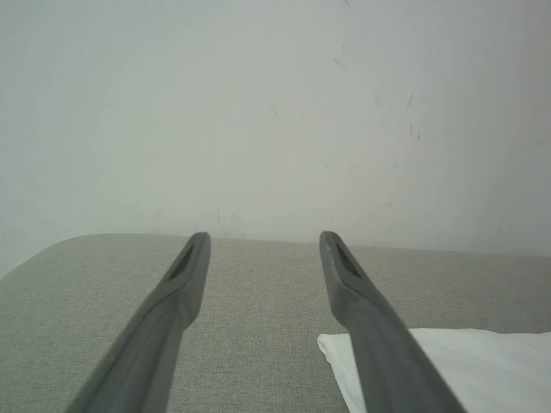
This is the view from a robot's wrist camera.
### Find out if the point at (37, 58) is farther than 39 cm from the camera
Yes

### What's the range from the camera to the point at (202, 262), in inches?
3.6 in

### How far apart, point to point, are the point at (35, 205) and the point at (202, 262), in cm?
82.3 cm

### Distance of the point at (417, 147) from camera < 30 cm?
No

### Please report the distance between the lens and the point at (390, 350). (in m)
0.061 m

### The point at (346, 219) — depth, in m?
0.659 m

